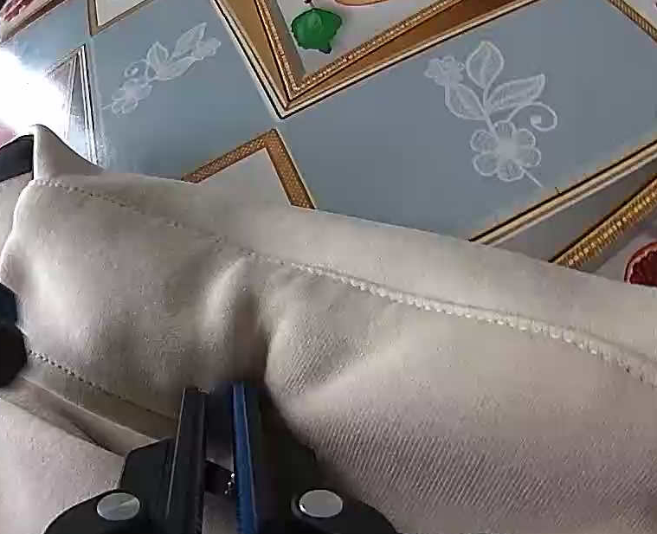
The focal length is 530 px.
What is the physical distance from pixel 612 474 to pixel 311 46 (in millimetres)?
178

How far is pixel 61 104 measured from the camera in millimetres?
236

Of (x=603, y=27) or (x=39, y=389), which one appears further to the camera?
(x=603, y=27)

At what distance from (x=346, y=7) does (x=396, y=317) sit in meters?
0.149

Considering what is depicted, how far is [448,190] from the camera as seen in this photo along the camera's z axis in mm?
153

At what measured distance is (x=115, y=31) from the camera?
252 millimetres

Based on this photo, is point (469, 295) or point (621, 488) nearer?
point (621, 488)

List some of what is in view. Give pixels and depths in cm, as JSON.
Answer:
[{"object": "table", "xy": [396, 93], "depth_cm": 17.6}, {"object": "large cream garment", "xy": [440, 395], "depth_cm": 9.9}]

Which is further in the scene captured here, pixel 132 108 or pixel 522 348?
pixel 132 108

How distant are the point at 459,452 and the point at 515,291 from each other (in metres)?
0.035

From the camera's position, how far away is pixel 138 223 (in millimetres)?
140

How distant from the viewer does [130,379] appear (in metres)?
0.128

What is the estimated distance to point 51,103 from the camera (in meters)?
0.241

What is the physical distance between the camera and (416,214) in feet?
0.502

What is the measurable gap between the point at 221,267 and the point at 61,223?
0.056m

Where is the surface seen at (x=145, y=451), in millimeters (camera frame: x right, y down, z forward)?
(-34, 35, 93)

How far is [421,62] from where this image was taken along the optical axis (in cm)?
17.9

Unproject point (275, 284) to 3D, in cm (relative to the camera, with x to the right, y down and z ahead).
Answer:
(-1.2, 0.4, 12.3)
